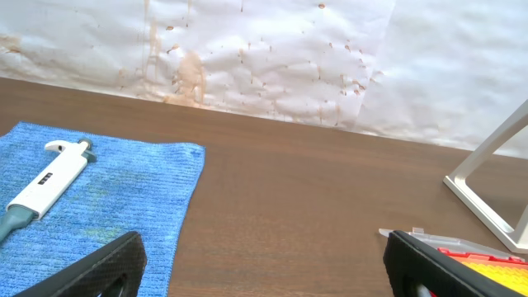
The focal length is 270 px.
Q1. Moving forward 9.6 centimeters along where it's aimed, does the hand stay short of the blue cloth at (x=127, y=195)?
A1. Yes

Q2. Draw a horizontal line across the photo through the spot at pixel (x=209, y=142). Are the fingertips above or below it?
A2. Below

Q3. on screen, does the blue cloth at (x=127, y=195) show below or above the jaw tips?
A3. Above

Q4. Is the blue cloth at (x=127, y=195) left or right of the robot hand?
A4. Left!

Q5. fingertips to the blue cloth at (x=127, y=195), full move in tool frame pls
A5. 17.5 centimeters to the left, 12.4 centimeters down, 18.9 centimeters forward

